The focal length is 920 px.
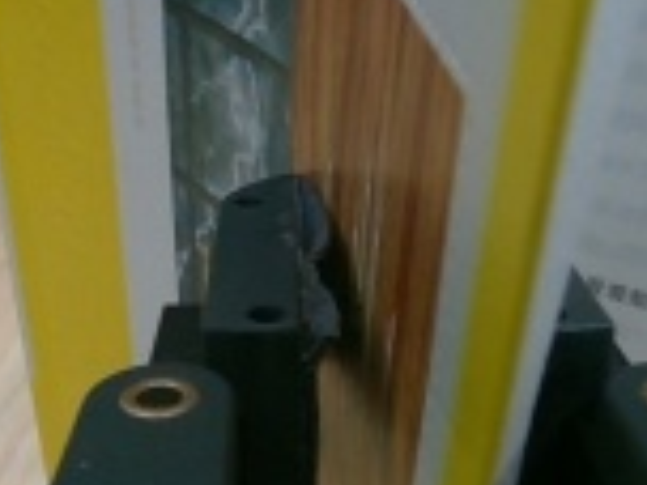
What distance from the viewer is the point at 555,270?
65 millimetres

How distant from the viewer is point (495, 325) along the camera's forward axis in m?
0.068

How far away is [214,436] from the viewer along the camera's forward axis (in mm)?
70

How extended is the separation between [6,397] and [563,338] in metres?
0.198

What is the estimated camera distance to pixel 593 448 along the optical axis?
78 mm

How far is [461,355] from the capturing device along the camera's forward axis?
0.235ft

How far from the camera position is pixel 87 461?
67mm

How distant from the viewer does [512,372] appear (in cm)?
6.9

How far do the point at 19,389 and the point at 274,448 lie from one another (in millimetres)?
183

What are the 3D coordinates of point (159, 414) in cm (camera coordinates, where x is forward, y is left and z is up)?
(7.3, 1.3, -1.4)

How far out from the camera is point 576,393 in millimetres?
81

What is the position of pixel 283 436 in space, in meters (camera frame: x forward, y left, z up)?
(0.082, 0.004, -0.017)
